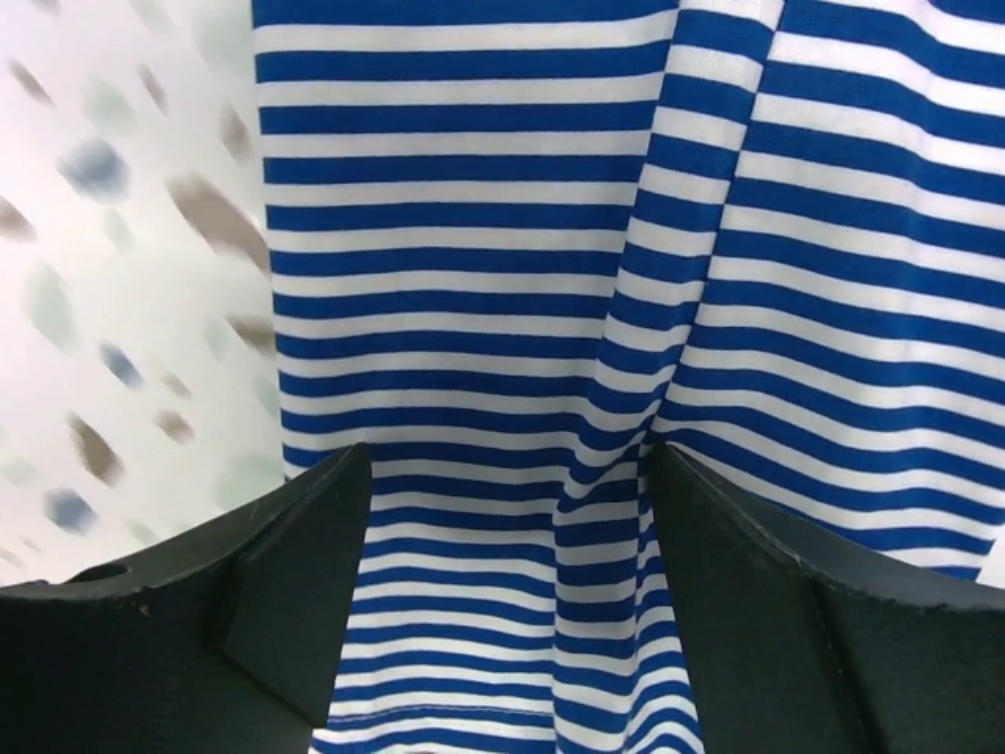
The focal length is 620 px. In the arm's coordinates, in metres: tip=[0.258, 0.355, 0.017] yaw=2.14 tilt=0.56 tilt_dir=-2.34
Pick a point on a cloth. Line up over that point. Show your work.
Cloth: at (581, 234)
Where the gripper would land: (509, 461)
Error right in the picture ≈ 0.015 m
Error up in the picture ≈ 0.053 m
Picture right, in the arm's axes = (cos(yaw), sin(yaw)) = (cos(2.14), sin(2.14)) = (-0.539, 0.842)
Picture up, in the arm's axes = (-sin(yaw), cos(yaw)) = (-0.842, -0.539)
Move = error right × picture right + error up × picture up = 0.015 × (-0.539, 0.842) + 0.053 × (-0.842, -0.539) = (-0.053, -0.016) m
New position = tip + move = (0.258, 0.355) + (-0.053, -0.016) = (0.205, 0.339) m
Distance to move = √((-0.053)² + (-0.016)²) = 0.055 m
Lined up before moving (within 0.02 m)? 0.055 ≥ 0.02, so no
